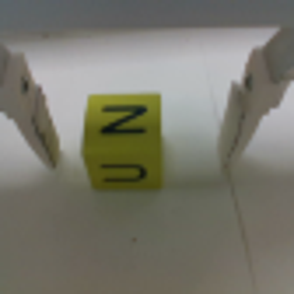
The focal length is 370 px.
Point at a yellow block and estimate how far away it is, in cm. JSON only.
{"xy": [120, 148], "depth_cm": 15.7}
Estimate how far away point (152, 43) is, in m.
0.239
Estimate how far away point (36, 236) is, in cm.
17.3
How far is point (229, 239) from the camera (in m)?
0.169
